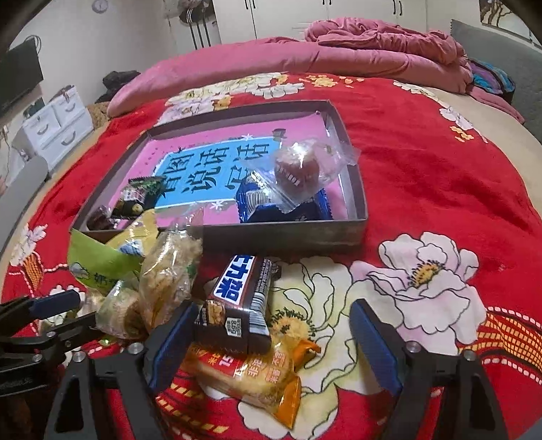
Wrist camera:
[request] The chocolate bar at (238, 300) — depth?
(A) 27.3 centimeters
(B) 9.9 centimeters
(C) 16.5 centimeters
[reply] (B)
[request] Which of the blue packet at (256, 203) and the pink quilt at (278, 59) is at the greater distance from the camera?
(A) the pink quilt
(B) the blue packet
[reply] (A)
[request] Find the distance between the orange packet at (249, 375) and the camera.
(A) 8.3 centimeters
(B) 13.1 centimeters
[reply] (A)
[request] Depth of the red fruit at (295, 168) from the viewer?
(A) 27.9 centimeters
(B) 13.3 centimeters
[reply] (B)
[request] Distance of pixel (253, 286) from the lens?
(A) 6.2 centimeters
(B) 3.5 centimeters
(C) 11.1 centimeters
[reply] (C)
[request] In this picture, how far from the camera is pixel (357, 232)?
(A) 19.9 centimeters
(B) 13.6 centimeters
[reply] (B)
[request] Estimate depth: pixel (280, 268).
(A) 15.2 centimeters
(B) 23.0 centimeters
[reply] (A)
